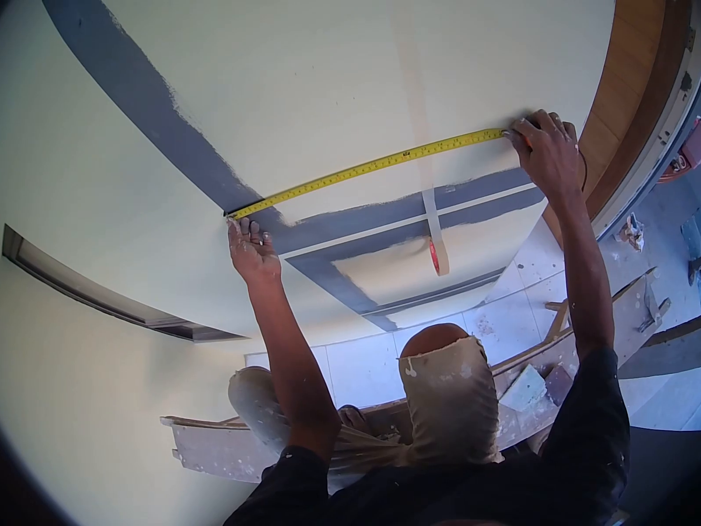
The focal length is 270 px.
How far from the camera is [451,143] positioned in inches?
13.34

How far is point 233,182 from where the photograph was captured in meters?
0.352

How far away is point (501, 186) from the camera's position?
0.469 meters

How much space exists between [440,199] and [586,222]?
273 mm

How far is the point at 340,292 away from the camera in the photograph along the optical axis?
0.863m

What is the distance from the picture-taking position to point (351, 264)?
2.241 ft

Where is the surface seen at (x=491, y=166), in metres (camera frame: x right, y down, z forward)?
(0.250, -0.162, 0.405)

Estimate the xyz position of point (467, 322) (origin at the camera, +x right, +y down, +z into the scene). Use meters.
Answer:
(0.747, 0.408, 1.604)

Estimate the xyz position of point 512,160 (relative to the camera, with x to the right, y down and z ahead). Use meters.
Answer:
(0.293, -0.174, 0.395)

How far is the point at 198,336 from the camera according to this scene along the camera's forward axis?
1.436m

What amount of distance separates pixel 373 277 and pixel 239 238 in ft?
1.552

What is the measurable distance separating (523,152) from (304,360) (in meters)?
0.441

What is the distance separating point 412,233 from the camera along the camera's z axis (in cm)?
57.7

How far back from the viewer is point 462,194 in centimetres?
46.9

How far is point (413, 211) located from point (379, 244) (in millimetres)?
142

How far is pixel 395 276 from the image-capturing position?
81.2cm
